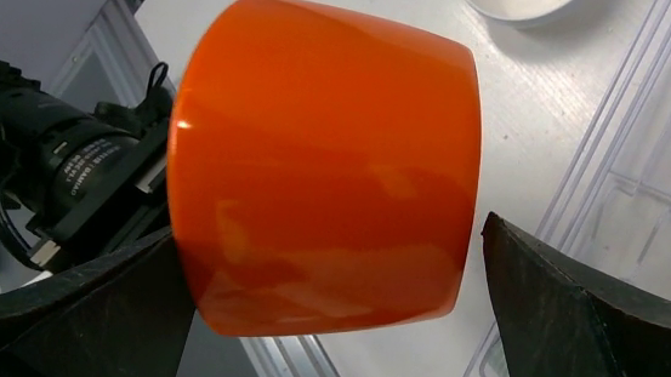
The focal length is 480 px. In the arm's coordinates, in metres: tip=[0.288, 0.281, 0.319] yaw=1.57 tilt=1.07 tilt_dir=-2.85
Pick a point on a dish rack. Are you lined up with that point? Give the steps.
Dish rack: pixel (644, 209)
Spot straight below the gripper: (523, 226)
Offset right in the image ≈ 0.093 m
Offset up in the image ≈ 0.014 m
Image right, in the arm's axes = (cos(yaw), sin(yaw)) = (cos(1.57), sin(1.57)) = (0.001, 1.000)
Image up, in the arm's axes = (-sin(yaw), cos(yaw)) = (-1.000, 0.001)
Move = offset right × image right + offset up × image up = 0.093 × (0.001, 1.000) + 0.014 × (-1.000, 0.001) = (-0.014, 0.093) m
New position = tip + move = (0.288, 0.281) + (-0.014, 0.093) = (0.274, 0.374) m
Length of the move = √((-0.014)² + 0.093²) = 0.094 m
Lined up (within 0.02 m)? 0.094 ≥ 0.02, so no
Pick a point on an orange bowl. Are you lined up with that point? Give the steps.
Orange bowl: pixel (325, 133)
Spot straight below the gripper: (523, 226)
Offset right in the image ≈ 0.013 m (measured parallel to the ground, though from here the point appears left of the landing spot)
Offset up in the image ≈ 0.023 m
Image right, in the arm's axes = (cos(yaw), sin(yaw)) = (cos(1.57), sin(1.57)) = (0.001, 1.000)
Image up, in the arm's axes = (-sin(yaw), cos(yaw)) = (-1.000, 0.001)
Move = offset right × image right + offset up × image up = 0.013 × (0.001, 1.000) + 0.023 × (-1.000, 0.001) = (-0.023, 0.013) m
New position = tip + move = (0.288, 0.281) + (-0.023, 0.013) = (0.265, 0.294) m
Length of the move = √((-0.023)² + 0.013²) = 0.026 m
Lined up (within 0.02 m)? 0.026 ≥ 0.02, so no
